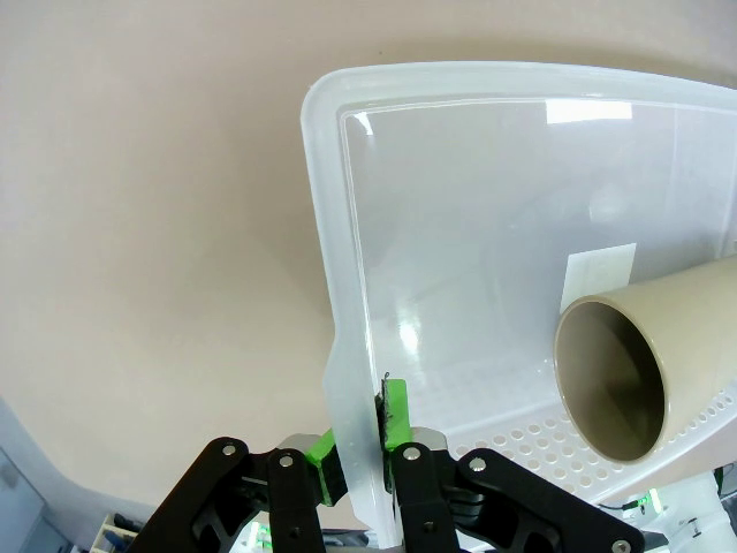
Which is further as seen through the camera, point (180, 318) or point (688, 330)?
point (180, 318)

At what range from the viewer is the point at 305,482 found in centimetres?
9.4

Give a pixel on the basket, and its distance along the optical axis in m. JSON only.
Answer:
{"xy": [461, 206], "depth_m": 0.182}

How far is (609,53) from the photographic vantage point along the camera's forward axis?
6.69 inches

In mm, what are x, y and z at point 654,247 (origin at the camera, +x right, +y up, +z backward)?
(171, 21, -210)

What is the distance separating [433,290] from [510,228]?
0.160 ft

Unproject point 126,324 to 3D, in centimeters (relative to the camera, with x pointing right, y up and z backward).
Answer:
(-17.9, -3.1, -27.2)

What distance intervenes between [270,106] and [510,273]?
15.0 cm

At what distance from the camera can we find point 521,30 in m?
0.170

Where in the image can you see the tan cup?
(645, 368)

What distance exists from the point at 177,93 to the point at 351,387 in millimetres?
179

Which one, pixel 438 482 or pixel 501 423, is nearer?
pixel 438 482

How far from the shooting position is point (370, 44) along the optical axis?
0.588 feet

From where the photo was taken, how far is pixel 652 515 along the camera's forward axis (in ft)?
1.725

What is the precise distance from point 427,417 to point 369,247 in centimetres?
12.1

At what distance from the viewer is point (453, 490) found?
0.093 m

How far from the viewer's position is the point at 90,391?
31.5cm

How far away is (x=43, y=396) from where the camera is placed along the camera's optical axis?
0.331 meters

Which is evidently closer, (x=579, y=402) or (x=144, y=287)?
(x=579, y=402)
